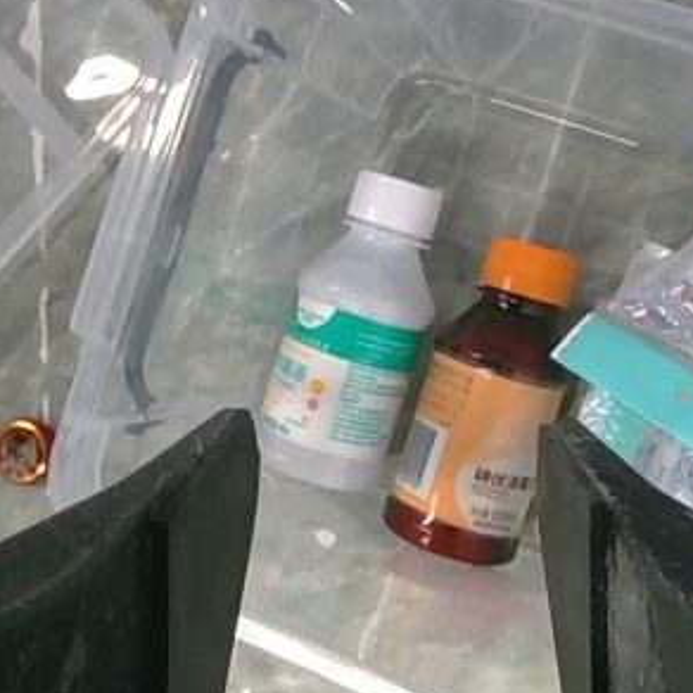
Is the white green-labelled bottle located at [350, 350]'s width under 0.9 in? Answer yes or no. no
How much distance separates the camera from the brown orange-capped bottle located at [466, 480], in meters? It's roughly 0.280 m from the lens.
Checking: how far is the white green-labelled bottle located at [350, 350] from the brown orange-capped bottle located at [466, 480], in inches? I'd say 2.1 in.
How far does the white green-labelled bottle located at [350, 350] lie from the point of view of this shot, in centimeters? That's 28.8 cm.
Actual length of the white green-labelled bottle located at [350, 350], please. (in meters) Approximately 0.098 m.
